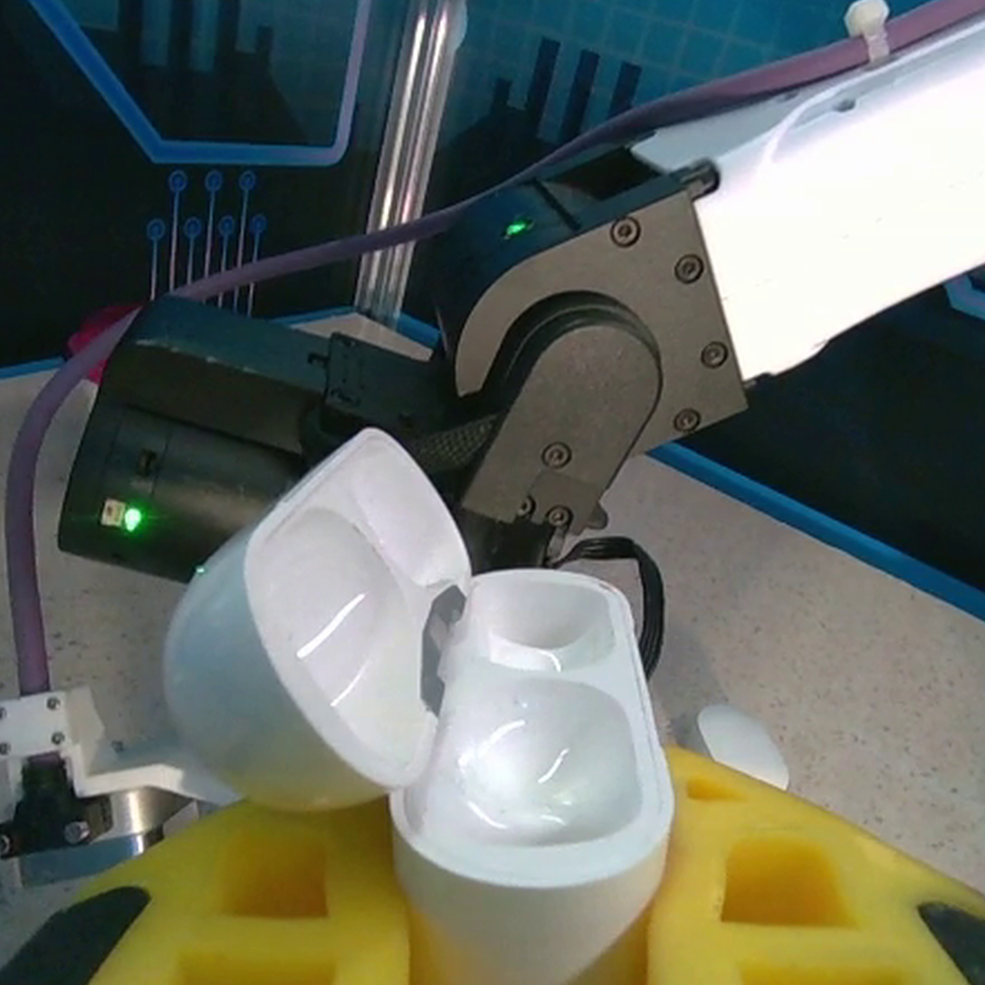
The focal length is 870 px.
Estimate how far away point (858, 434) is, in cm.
75.1
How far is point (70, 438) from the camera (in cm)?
56.3
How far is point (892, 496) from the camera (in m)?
0.750
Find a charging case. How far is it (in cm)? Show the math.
Pixel: (347, 668)
Edges: (269, 514), (633, 932)
Size in pixels = √((633 − 269)² + (932 − 514)²) = 554 px
Real size ≈ 3.9 cm
Depth = focal length × real size ÷ size in pixels = 870 × 3.9 ÷ 554 = 6.1 cm
